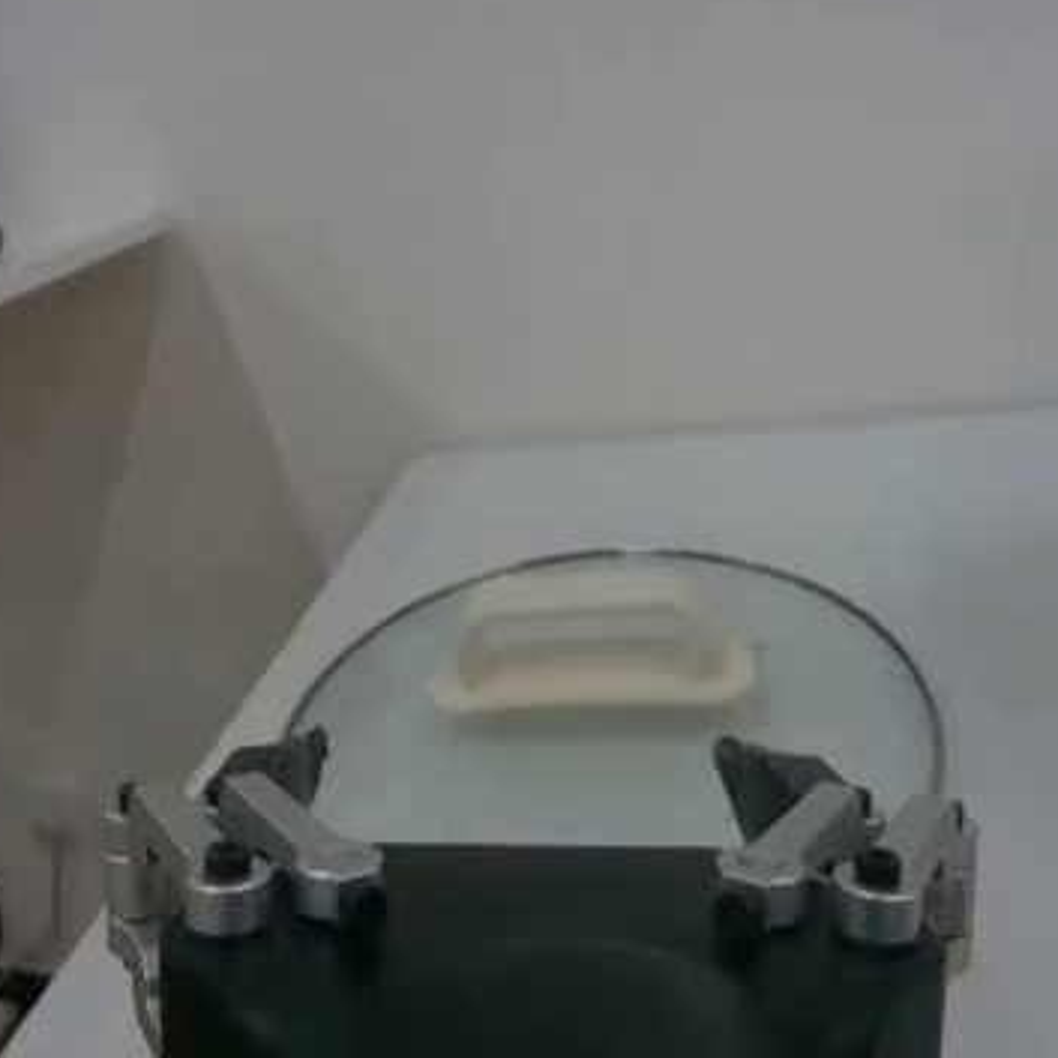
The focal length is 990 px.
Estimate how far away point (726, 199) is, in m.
0.626
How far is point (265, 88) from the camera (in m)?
0.662
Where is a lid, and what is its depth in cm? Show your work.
Location: (526, 711)
Endpoints: (307, 698), (930, 698)
Size in the image = 930 - 307 = 623 px
Actual size ≈ 28.0 cm
Depth = focal length · actual size / size in the image = 990 · 28.0 / 623 = 44.5 cm
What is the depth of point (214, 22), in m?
0.652
